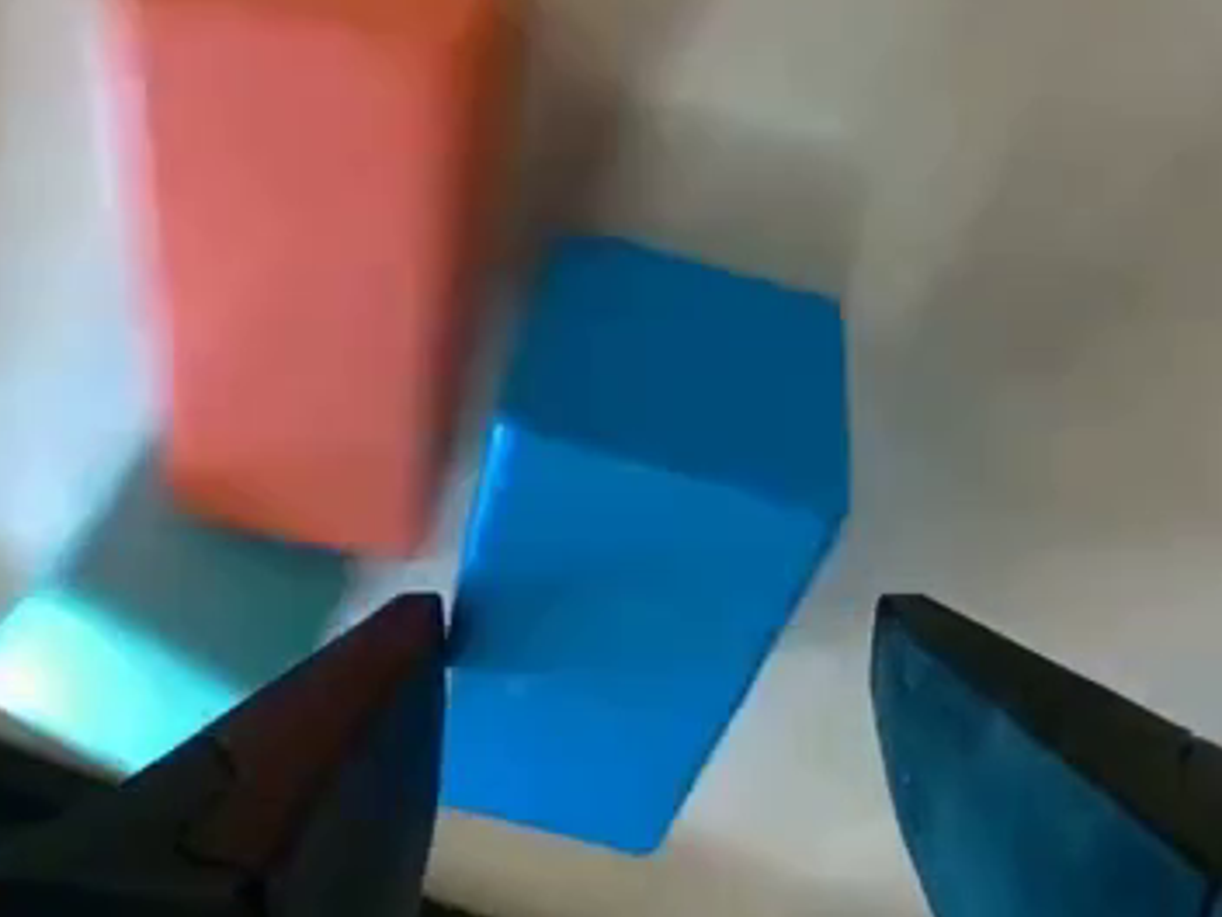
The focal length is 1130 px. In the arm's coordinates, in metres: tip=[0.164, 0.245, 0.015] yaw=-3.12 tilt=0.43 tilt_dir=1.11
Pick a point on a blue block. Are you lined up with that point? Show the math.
Blue block: pixel (647, 529)
Going straight down, the gripper lands at: (674, 650)
Gap right in the image ≈ -0.003 m
Gap up in the image ≈ 0.015 m
Image right, in the arm's axes = (cos(yaw), sin(yaw)) = (cos(-3.12), sin(-3.12)) = (-1.000, -0.022)
Image up, in the arm's axes = (-sin(yaw), cos(yaw)) = (0.022, -1.000)
Move = gap right × image right + gap up × image up = -0.003 × (-1.000, -0.022) + 0.015 × (0.022, -1.000) = (0.003, -0.015) m
New position = tip + move = (0.164, 0.245) + (0.003, -0.015) = (0.167, 0.230) m
Length of the move = √(0.003² + (-0.015)²) = 0.015 m
Lined up (within 0.02 m)? 0.015 < 0.02, so yes
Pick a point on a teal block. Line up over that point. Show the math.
Teal block: pixel (130, 654)
Going straight down, the gripper lands at: (674, 650)
Gap right in the image ≈ -0.058 m
Gap up in the image ≈ -0.011 m
Image right, in the arm's axes = (cos(yaw), sin(yaw)) = (cos(-3.12), sin(-3.12)) = (-1.000, -0.022)
Image up, in the arm's axes = (-sin(yaw), cos(yaw)) = (0.022, -1.000)
Move = gap right × image right + gap up × image up = -0.058 × (-1.000, -0.022) + (-0.011) × (0.022, -1.000) = (0.058, 0.012) m
New position = tip + move = (0.164, 0.245) + (0.058, 0.012) = (0.222, 0.257) m
Length of the move = √(0.058² + 0.012²) = 0.059 m
Lined up to begin with (within 0.02 m)? 0.059 ≥ 0.02, so no
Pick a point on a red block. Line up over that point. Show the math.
Red block: pixel (303, 217)
Going straight down, the gripper lands at: (674, 650)
Gap right in the image ≈ -0.037 m
Gap up in the image ≈ 0.036 m
Image right, in the arm's axes = (cos(yaw), sin(yaw)) = (cos(-3.12), sin(-3.12)) = (-1.000, -0.022)
Image up, in the arm's axes = (-sin(yaw), cos(yaw)) = (0.022, -1.000)
Move = gap right × image right + gap up × image up = -0.037 × (-1.000, -0.022) + 0.036 × (0.022, -1.000) = (0.038, -0.035) m
New position = tip + move = (0.164, 0.245) + (0.038, -0.035) = (0.202, 0.210) m
Length of the move = √(0.038² + (-0.035)²) = 0.052 m
Lined up to begin with (within 0.02 m)? 0.052 ≥ 0.02, so no
